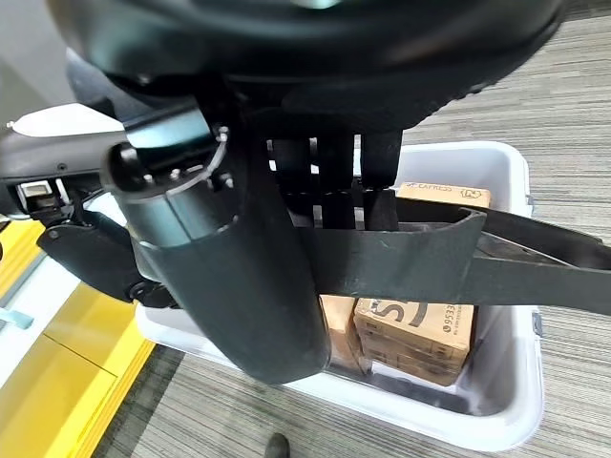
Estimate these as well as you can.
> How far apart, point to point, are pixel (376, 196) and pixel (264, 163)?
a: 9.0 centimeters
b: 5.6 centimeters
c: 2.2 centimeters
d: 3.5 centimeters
b
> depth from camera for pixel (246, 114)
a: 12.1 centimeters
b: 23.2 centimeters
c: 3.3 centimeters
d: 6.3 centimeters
d
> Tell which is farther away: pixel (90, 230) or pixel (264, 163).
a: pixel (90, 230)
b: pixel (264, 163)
a
